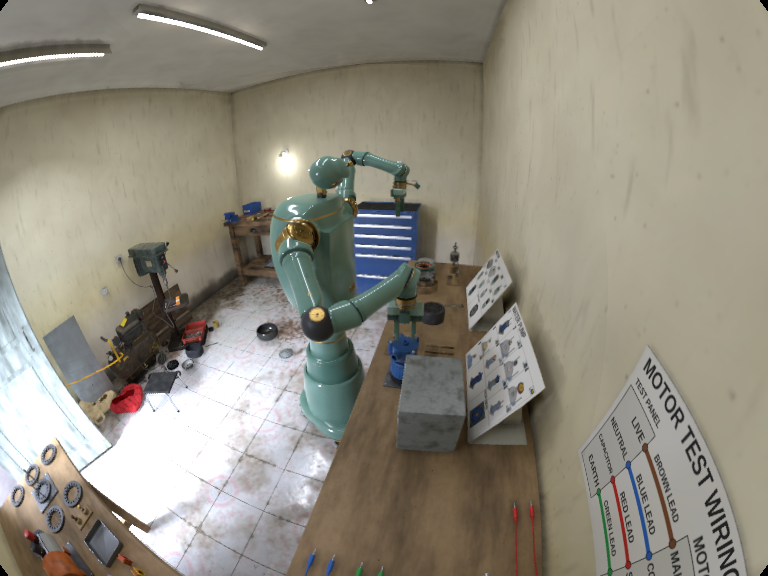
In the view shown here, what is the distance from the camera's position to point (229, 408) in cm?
172.9

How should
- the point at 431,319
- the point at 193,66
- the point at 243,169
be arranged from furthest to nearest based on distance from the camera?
the point at 243,169
the point at 193,66
the point at 431,319

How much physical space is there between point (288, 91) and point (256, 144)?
2.650ft

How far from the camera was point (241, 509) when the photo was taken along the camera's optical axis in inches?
42.68

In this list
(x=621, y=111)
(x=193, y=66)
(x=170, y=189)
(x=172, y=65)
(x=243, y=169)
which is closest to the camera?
(x=621, y=111)

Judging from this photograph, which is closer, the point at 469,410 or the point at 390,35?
the point at 469,410

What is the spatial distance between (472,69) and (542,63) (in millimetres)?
2119

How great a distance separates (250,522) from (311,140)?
3550mm

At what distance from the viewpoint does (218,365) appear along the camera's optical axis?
6.960 ft

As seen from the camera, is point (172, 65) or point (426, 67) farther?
point (426, 67)

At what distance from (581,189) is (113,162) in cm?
322.7

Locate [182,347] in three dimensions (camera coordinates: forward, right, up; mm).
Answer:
(2250, -1957, -578)

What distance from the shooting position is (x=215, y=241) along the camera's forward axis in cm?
318.5

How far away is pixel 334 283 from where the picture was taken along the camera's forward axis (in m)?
1.062

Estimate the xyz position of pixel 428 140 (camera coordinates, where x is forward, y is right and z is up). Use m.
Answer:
(2.726, 0.472, 1.565)

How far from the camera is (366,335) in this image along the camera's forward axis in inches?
100.36

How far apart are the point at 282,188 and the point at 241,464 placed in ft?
10.138

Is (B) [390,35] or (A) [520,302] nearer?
(A) [520,302]

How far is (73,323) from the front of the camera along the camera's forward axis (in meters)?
1.331

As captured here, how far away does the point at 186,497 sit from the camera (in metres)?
1.058

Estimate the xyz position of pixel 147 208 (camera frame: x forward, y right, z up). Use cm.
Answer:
(208.3, -236.3, 79.4)

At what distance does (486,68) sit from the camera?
2.006 meters

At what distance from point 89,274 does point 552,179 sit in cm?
319.6
